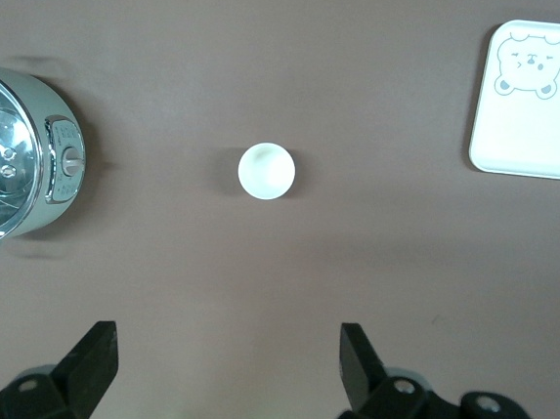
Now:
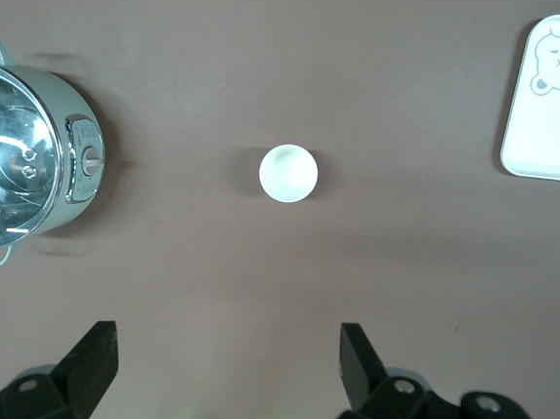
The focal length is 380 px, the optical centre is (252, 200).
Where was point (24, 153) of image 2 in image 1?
[3, 153]
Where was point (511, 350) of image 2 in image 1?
[485, 340]
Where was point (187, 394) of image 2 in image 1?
[170, 395]
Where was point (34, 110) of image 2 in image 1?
[14, 112]
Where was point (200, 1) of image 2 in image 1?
[179, 5]
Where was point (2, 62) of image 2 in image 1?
out of view
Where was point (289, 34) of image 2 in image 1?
[266, 37]
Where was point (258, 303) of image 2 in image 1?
[240, 301]
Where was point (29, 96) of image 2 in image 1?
[8, 96]
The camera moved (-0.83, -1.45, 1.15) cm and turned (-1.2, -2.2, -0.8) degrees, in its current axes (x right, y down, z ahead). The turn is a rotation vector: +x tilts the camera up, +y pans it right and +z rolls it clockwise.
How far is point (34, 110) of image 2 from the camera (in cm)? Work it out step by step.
In image 1: (14, 112)
Lens distortion: small
With the camera's turn undone = (14, 112) rotated by (1.2, 2.2, 0.8) degrees = (34, 103)
Parallax in y = 103 - 110 = -7 px, too small to triangulate
Estimated depth ≈ 52.5 cm
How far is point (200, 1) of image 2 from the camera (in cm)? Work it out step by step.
In image 1: (179, 5)
Lens distortion: small
With the camera's turn undone = (179, 5) rotated by (1.2, 2.2, 0.8) degrees = (196, -5)
Parallax in y = -5 - 1 = -6 px, too small to triangulate
Estimated depth ≈ 55.0 cm
